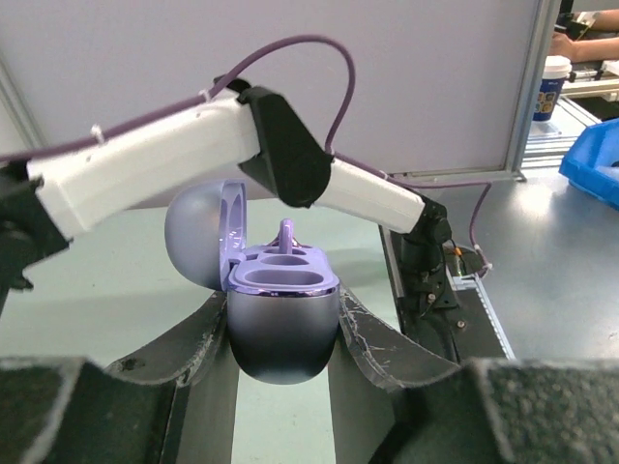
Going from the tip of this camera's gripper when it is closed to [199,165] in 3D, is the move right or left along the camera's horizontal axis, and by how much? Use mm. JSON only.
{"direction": "left", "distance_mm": 87}

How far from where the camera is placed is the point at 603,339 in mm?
547

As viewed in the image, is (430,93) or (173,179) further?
(430,93)

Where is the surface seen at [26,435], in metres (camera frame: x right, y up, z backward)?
(-0.020, -0.015, -0.029)

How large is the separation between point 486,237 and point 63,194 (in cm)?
65.5

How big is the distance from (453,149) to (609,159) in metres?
0.294

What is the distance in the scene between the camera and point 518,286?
0.635 meters

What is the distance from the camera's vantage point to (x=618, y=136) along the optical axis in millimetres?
820

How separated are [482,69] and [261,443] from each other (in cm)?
88.1

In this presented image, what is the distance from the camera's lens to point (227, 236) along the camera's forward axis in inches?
5.09

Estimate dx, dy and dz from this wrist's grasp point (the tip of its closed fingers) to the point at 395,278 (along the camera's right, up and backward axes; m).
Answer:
(0.144, -0.056, -0.525)

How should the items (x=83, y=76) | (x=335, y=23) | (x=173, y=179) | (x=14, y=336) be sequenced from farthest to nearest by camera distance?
(x=83, y=76) > (x=335, y=23) > (x=14, y=336) > (x=173, y=179)

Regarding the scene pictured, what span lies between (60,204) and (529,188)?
32.54 inches

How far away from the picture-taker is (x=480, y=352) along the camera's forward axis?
54.4 cm

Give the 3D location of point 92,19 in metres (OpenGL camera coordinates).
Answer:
(-0.402, 0.393, -0.745)

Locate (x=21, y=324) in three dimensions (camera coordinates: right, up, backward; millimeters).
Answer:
(-478, -153, -664)

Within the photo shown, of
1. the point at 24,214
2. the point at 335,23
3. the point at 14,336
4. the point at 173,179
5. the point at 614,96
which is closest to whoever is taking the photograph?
the point at 24,214

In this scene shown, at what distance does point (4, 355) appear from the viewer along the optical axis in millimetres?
613

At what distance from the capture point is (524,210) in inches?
30.90

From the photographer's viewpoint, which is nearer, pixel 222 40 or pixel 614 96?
pixel 222 40

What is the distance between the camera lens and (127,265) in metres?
0.764

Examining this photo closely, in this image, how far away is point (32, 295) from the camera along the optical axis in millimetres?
721

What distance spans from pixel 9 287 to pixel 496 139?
88.0 cm

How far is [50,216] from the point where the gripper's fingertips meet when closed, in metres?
0.239

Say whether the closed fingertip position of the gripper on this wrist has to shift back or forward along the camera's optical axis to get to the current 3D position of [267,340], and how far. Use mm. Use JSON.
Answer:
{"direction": "back", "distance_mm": 61}

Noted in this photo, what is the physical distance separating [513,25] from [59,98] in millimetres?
887

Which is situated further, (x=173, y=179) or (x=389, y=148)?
(x=389, y=148)
